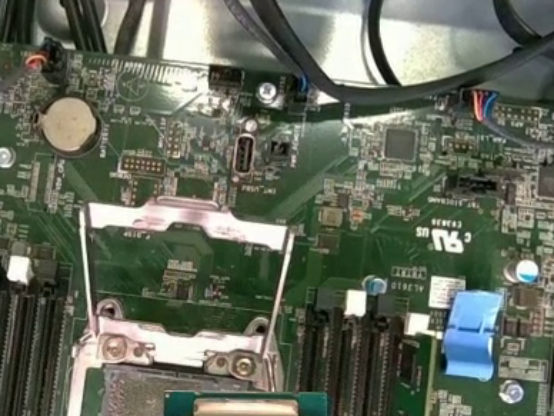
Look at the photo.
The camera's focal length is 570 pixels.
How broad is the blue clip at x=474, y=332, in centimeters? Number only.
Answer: 1.7
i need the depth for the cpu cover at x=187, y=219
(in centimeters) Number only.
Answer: 20.6
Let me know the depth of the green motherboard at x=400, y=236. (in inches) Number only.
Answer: 8.2
